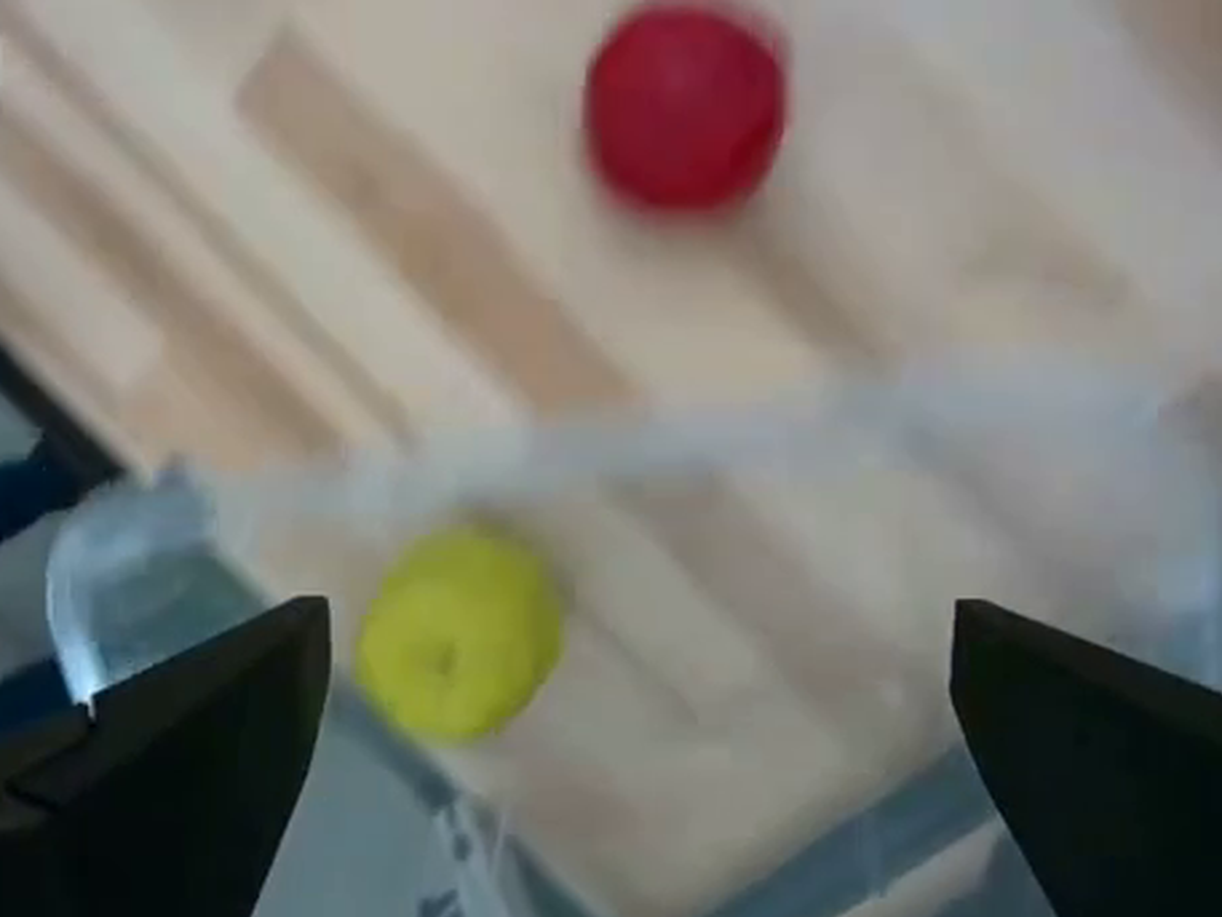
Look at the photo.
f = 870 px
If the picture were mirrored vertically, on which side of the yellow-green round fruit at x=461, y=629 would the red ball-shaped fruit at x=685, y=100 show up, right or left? Right.
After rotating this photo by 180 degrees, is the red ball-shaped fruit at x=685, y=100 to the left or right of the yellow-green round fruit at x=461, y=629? Left.
